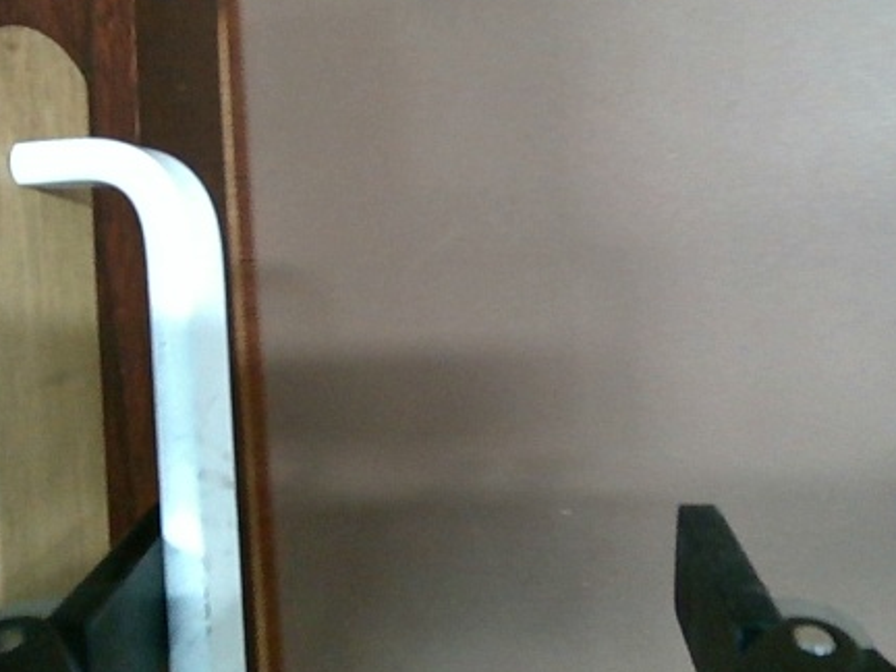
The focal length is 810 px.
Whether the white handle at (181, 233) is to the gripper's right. No.
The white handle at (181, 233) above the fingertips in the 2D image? Yes.
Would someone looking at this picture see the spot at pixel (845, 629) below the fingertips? Yes.
